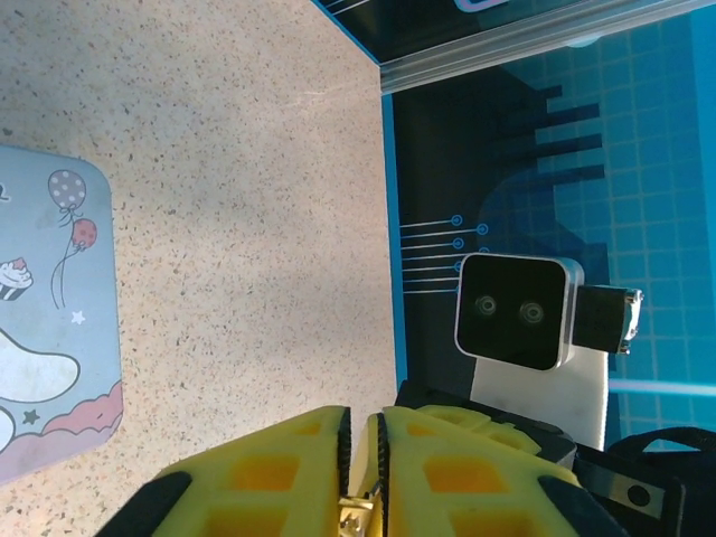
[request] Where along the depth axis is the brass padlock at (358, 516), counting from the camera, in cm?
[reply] 9.2 cm.
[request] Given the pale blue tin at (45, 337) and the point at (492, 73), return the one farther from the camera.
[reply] The point at (492, 73).
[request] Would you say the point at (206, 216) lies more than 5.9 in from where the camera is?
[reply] Yep.
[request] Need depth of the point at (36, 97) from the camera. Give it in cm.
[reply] 24.7 cm.
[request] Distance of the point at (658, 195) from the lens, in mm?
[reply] 565 mm.
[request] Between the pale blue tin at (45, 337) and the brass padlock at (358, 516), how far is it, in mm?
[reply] 155 mm.
